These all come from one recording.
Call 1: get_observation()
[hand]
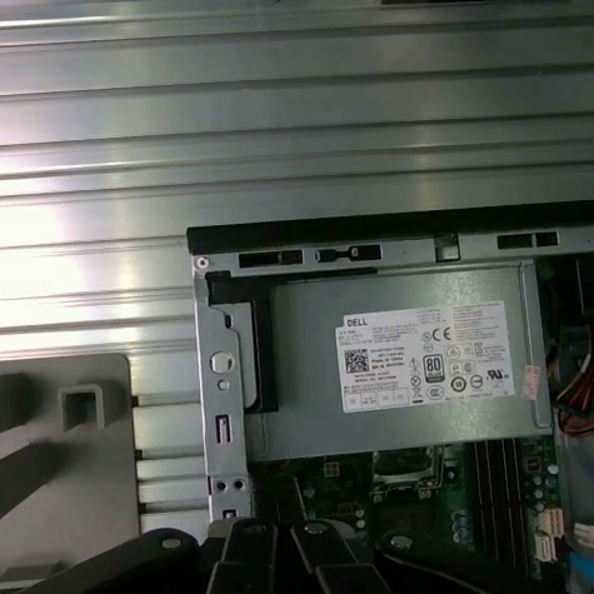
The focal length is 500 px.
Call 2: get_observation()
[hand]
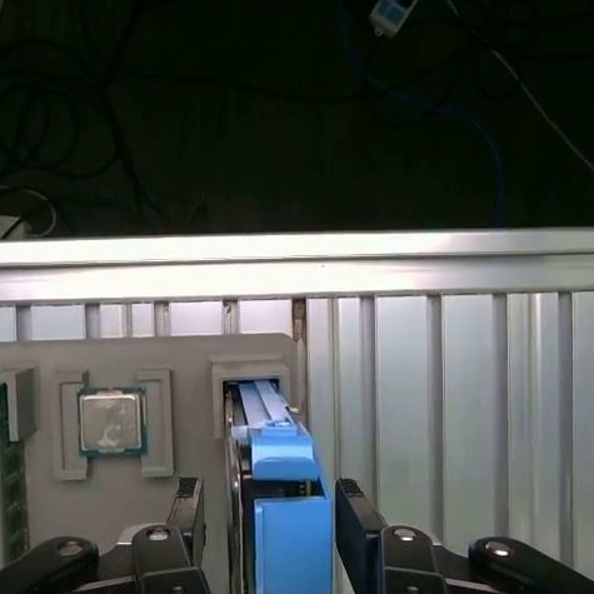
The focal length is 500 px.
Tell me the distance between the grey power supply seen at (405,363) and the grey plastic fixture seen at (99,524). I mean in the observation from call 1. 264 mm
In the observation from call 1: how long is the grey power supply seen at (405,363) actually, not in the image 121 mm
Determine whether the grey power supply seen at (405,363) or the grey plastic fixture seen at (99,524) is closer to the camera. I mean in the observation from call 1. The grey power supply
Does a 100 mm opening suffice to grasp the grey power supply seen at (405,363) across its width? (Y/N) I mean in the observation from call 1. Y
